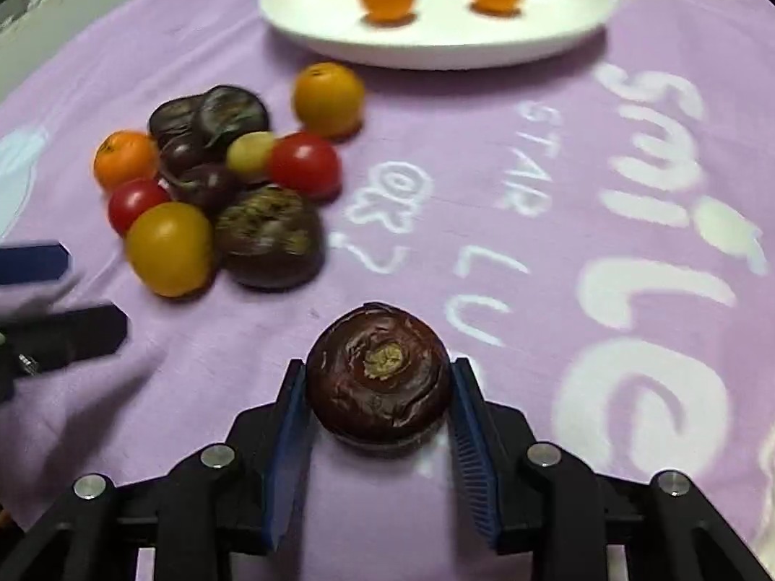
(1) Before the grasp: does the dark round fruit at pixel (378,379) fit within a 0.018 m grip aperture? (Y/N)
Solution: N
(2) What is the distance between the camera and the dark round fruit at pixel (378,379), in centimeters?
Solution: 11.0 cm
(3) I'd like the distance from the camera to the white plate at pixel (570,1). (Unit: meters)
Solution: 0.269 m
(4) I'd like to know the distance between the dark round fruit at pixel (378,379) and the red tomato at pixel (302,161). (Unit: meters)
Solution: 0.101 m
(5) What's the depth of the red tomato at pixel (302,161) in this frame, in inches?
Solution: 6.9 in
